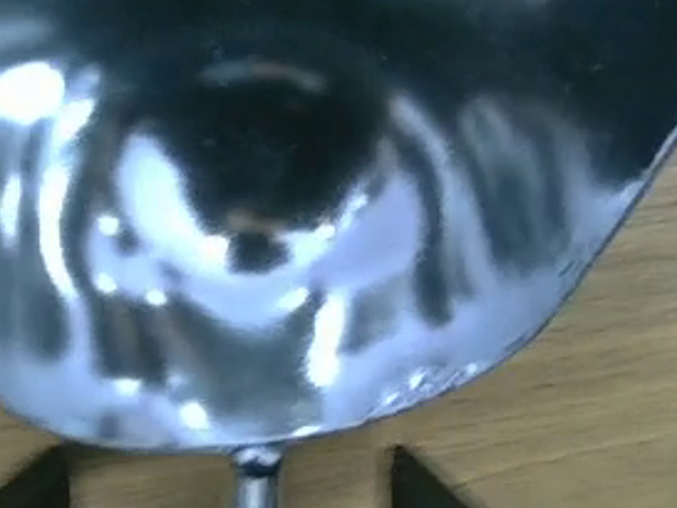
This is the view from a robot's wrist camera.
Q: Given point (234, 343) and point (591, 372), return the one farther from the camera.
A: Point (591, 372).
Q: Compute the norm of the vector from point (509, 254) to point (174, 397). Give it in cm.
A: 4.0 cm.
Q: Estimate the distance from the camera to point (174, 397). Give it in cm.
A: 10.7 cm.
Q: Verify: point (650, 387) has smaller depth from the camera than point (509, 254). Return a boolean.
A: False
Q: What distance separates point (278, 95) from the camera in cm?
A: 9.8 cm.
